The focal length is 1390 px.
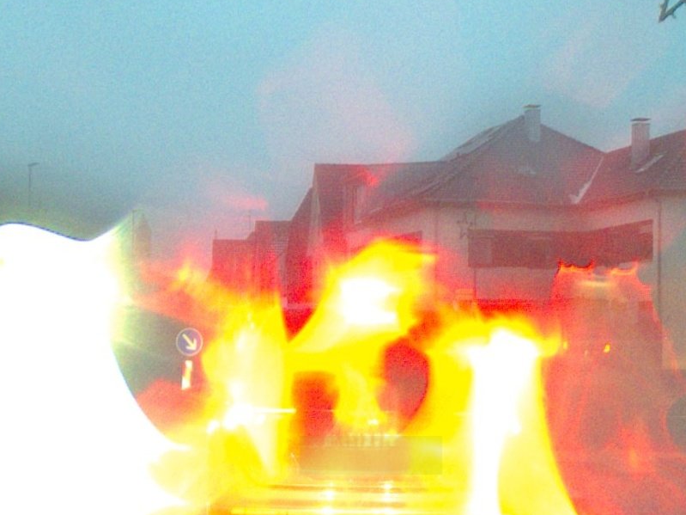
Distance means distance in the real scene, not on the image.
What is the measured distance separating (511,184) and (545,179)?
2.59 meters

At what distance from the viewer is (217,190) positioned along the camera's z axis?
882 inches

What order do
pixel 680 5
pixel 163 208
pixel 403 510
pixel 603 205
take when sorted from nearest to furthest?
pixel 403 510
pixel 680 5
pixel 163 208
pixel 603 205

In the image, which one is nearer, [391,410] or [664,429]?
[391,410]

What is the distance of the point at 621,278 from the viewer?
64069mm

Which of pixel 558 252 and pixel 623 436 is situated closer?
pixel 623 436

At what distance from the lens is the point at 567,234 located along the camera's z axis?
68.0m

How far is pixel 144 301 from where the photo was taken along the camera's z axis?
72.9 feet

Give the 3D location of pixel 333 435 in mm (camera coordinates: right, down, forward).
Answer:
(-50, 869, 7069)

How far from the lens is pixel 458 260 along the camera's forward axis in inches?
2609

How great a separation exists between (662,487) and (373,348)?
5690 millimetres

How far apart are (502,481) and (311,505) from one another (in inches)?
39.1

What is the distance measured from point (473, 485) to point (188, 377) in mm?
15580

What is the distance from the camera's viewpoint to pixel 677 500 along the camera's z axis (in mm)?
11312

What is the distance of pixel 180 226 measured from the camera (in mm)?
22319

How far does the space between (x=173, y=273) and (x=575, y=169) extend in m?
51.3

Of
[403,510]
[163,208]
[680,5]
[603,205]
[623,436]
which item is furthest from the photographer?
[603,205]

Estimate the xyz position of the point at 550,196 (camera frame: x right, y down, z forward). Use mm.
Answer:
(10054, -2789, 67816)

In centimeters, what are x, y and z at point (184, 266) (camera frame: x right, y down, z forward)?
(-256, 15, 2232)

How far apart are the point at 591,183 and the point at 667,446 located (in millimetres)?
55019

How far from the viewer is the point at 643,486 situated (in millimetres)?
11990

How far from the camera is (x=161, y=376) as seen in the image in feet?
72.9
